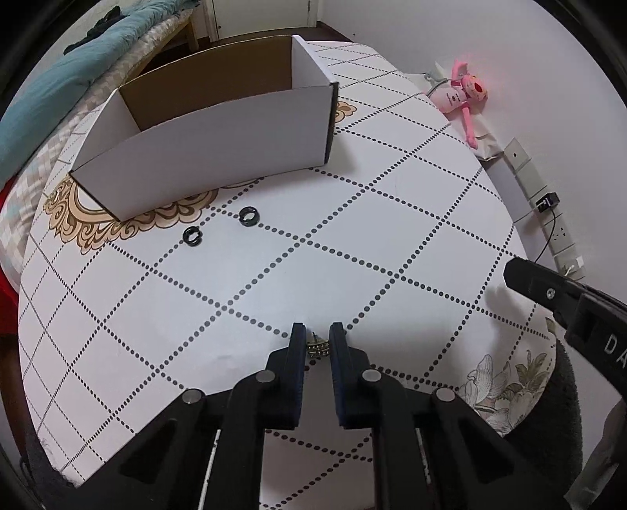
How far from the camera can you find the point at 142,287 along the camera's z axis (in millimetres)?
130

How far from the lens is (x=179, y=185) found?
13.9 centimetres

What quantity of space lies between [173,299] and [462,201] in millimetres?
224

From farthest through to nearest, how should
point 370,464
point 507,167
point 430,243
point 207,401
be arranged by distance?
point 507,167 > point 430,243 > point 370,464 > point 207,401

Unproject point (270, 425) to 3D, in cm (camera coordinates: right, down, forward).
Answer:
(-1.3, 4.8, 6.0)

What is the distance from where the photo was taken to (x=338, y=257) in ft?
0.474

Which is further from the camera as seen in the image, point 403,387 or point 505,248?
point 505,248

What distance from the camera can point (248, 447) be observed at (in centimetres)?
4.4

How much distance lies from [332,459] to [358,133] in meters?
0.241

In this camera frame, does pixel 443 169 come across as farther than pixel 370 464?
Yes

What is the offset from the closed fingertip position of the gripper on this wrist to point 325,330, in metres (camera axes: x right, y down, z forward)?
(0.006, 0.000, -0.001)

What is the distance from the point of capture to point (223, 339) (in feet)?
0.409

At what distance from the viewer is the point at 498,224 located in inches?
6.34

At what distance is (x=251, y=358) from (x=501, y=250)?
20.0 centimetres

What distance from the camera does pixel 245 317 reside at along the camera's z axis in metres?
0.130

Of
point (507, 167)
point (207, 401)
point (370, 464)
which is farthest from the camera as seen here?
point (507, 167)

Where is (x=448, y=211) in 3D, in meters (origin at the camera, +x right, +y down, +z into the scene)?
(0.103, -0.042, 0.161)

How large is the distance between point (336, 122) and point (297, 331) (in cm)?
17.8

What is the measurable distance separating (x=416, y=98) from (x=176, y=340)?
1.083ft

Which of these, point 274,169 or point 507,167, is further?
point 507,167

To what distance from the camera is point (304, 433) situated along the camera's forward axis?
0.110 m

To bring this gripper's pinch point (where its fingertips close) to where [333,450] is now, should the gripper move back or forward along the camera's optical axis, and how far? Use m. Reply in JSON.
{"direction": "back", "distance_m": 0.023}

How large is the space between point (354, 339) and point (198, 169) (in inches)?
5.59

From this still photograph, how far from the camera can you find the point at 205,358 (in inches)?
4.72

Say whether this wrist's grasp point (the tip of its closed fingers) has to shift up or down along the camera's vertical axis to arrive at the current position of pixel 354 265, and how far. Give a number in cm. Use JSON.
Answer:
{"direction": "up", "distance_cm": 3.6}

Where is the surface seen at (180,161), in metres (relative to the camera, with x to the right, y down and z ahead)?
(-0.083, -0.064, 0.120)

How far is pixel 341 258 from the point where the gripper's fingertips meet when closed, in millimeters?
45
